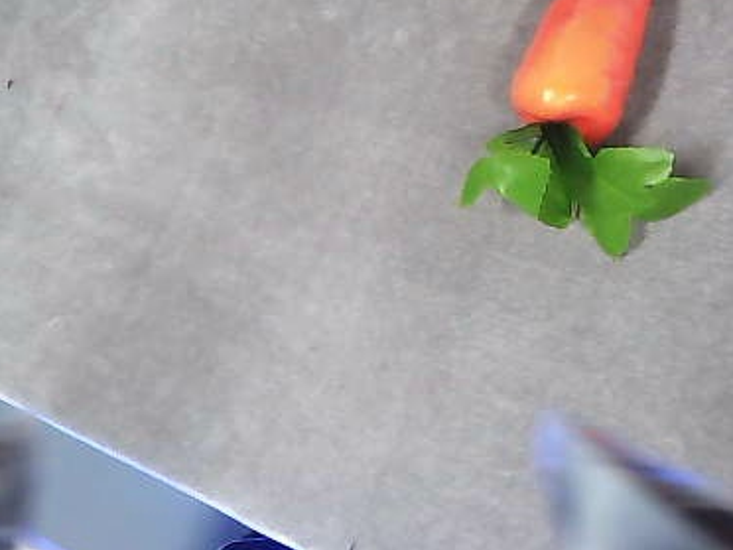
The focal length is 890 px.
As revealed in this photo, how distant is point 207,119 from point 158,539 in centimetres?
91.2

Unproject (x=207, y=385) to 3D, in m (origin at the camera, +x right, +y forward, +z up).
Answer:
(-0.070, 0.386, -0.049)

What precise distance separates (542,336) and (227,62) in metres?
0.207

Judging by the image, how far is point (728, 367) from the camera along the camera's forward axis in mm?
318

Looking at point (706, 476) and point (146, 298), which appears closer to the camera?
point (706, 476)

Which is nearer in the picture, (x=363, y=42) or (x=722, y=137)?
(x=722, y=137)

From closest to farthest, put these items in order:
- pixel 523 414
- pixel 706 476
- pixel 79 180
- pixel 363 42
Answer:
pixel 706 476 < pixel 523 414 < pixel 363 42 < pixel 79 180

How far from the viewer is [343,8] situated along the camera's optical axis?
418 mm

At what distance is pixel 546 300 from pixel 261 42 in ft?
0.627

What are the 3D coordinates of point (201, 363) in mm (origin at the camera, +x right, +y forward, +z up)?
(-73, 390, -39)

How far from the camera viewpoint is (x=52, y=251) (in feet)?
1.437

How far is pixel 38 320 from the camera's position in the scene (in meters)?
0.428

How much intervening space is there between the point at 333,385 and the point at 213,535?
0.882 m

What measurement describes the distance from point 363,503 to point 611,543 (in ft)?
0.770

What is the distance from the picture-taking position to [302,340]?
377 millimetres

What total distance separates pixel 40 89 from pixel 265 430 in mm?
239

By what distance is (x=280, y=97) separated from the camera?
41.6 centimetres

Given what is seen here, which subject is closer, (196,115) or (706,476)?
(706,476)

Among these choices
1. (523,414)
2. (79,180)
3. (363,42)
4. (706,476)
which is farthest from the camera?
(79,180)

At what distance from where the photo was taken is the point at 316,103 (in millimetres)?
408

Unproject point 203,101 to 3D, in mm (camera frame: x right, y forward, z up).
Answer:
(-80, 432, 86)

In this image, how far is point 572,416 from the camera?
0.331 meters

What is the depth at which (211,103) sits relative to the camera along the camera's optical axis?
0.430 meters
